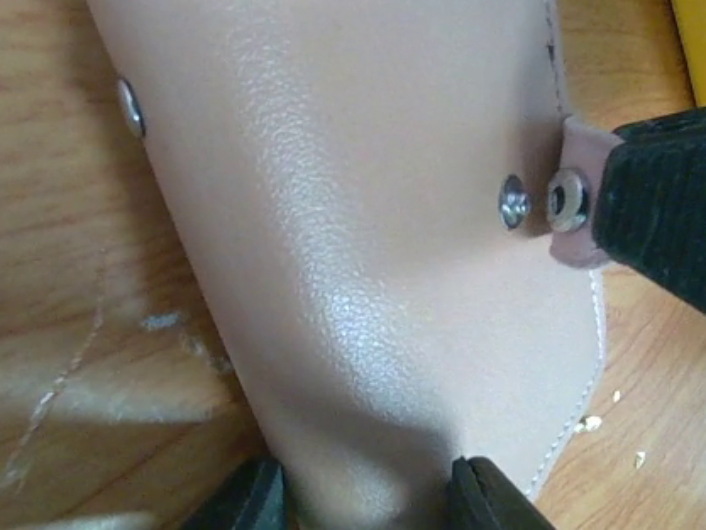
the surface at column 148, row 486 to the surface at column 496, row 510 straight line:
4.4 cm
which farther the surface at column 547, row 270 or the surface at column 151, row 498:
the surface at column 547, row 270
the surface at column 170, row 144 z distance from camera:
7.2 cm
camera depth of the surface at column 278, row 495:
8.8 cm
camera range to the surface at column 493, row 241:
10.3 cm
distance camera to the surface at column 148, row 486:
8.5 cm
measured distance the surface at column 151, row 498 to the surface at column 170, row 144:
4.6 cm
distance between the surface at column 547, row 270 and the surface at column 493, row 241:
2.0 cm
